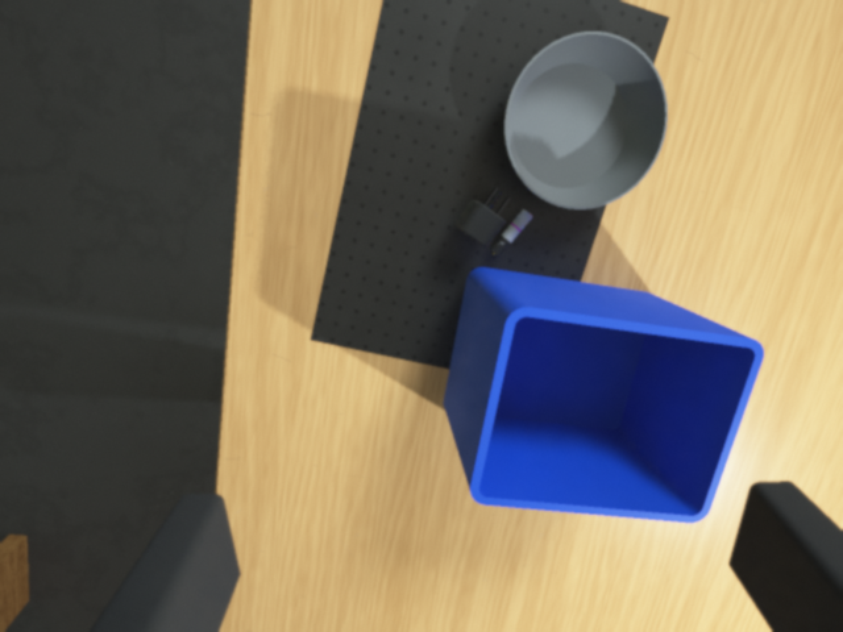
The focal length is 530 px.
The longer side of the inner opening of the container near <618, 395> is 17 cm.
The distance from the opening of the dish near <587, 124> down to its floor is 4 cm.
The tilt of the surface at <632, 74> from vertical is 22 degrees.
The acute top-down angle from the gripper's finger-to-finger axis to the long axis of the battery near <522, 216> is 49 degrees.
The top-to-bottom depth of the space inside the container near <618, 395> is 13 cm.
